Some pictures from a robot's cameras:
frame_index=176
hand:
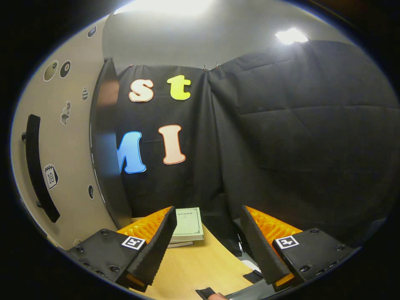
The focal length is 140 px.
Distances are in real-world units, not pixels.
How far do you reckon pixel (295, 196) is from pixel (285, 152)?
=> roughly 27.8cm
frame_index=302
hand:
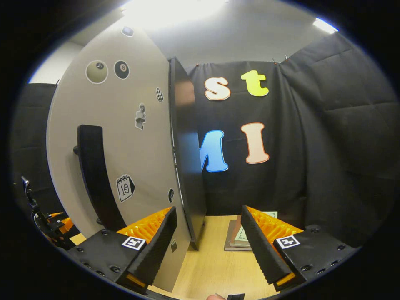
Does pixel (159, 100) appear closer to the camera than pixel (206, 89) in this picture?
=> yes
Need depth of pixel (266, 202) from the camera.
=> roughly 72.0cm
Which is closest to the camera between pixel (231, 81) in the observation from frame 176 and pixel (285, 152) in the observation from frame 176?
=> pixel (285, 152) in the observation from frame 176
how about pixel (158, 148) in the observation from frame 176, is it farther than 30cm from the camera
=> yes
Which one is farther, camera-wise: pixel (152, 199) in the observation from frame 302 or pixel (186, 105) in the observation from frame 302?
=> pixel (186, 105) in the observation from frame 302
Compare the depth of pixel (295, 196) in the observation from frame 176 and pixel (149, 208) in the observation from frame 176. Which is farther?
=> pixel (149, 208) in the observation from frame 176
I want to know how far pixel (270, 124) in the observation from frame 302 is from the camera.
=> roughly 73.5cm
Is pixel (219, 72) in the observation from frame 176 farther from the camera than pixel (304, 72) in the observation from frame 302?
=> yes
